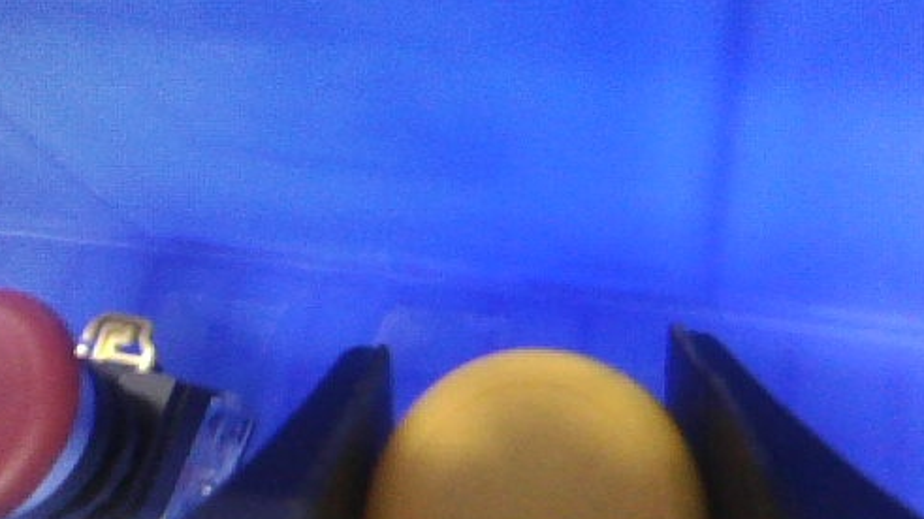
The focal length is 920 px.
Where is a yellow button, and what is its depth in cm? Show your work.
Location: (537, 503)
Edges: (371, 489), (700, 489)
Apparent size = 700 − 371 = 329 px
Actual size ≈ 3.4 cm
Distance from the camera = focal length × actual size ÷ apparent size = 920 × 3.4 ÷ 329 = 9.5 cm
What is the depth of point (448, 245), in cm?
20.4
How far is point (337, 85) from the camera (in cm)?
15.4
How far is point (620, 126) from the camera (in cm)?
14.9
